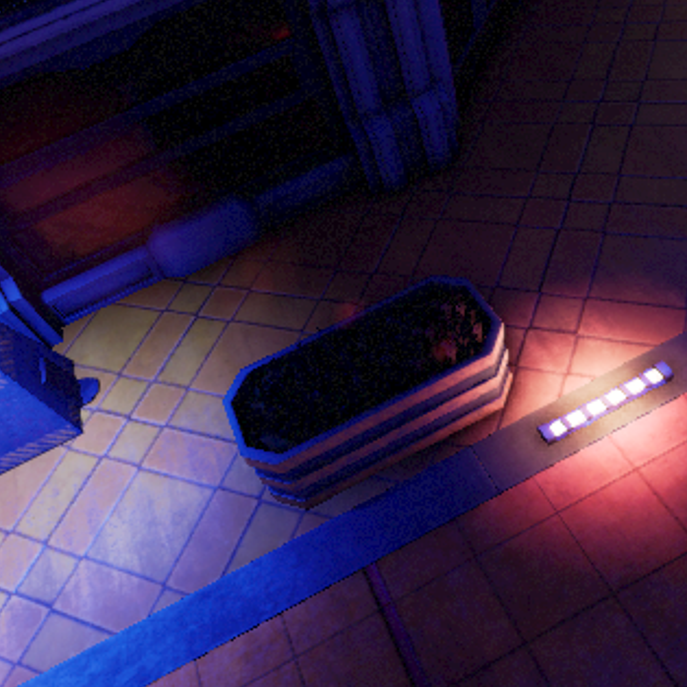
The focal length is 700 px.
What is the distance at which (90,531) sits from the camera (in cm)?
635

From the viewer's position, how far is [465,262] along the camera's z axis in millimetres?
7058

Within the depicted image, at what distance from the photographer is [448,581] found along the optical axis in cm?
511

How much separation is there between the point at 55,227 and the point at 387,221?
11.6ft

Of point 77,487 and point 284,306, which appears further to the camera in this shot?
point 284,306

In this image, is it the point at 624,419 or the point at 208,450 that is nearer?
the point at 624,419

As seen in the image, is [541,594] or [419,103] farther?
[419,103]

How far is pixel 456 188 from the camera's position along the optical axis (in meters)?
7.82

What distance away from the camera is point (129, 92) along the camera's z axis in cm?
700

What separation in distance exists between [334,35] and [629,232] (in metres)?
3.49

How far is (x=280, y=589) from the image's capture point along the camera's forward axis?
5.45 metres

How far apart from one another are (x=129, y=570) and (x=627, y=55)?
8083 millimetres

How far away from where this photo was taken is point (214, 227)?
7.90 m

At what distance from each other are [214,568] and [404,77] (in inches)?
205

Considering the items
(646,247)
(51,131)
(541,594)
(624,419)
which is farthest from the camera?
(51,131)

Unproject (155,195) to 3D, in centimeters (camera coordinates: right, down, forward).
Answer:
(-201, -163, 782)

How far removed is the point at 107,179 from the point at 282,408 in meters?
3.49

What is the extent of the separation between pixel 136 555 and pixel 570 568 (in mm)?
3541

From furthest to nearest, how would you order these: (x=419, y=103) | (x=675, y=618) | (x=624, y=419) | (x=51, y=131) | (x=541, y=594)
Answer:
(x=419, y=103)
(x=51, y=131)
(x=624, y=419)
(x=541, y=594)
(x=675, y=618)

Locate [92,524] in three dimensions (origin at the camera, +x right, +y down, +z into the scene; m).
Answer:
(-2.17, 1.58, 6.38)

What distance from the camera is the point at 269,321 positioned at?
289 inches

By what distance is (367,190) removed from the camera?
27.0ft

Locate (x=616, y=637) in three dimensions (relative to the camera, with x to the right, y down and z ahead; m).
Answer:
(1.83, 1.96, 4.53)
